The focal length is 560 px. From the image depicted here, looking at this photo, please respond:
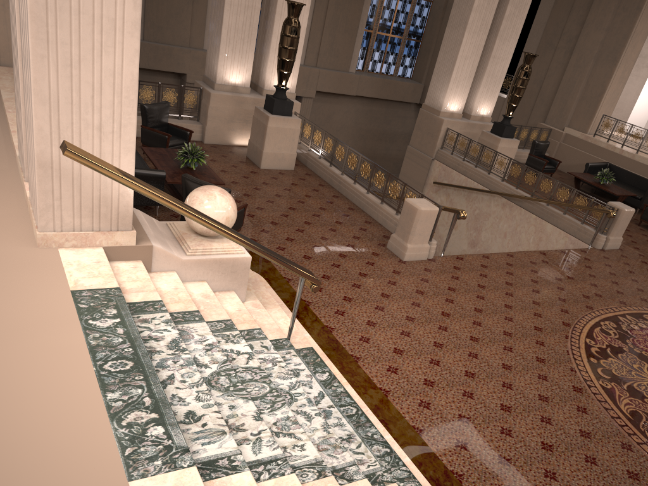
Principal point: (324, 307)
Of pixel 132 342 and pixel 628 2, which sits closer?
pixel 132 342

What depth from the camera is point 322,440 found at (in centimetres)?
392

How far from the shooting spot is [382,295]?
7.01 metres

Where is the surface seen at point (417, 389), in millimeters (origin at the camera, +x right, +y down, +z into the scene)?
(920, 808, 5458)

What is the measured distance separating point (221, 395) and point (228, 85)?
872 centimetres

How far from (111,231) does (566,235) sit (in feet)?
30.1

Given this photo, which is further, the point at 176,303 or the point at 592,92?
the point at 592,92

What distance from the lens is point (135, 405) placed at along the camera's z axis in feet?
10.2

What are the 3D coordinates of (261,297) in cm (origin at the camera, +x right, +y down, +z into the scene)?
(-68, -11, 604)

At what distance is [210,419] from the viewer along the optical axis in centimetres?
333

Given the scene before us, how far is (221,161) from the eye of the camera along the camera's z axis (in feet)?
33.5

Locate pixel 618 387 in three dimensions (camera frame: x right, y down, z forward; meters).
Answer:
(3.34, 0.91, 6.32)

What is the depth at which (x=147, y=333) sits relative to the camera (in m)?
3.92

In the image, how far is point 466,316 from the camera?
700 cm

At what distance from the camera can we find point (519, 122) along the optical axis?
57.6 ft

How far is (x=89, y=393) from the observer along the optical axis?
10.2 feet

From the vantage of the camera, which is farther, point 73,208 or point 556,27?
point 556,27

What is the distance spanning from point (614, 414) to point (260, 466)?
4.28 meters

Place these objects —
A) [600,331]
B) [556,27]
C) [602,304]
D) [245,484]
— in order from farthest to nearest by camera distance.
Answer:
[556,27]
[602,304]
[600,331]
[245,484]

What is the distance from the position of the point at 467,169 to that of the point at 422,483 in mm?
10164

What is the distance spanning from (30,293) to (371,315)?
12.3 ft

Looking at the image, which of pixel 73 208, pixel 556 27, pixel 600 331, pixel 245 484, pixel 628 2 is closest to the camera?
pixel 245 484

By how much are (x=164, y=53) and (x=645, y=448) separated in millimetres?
15581
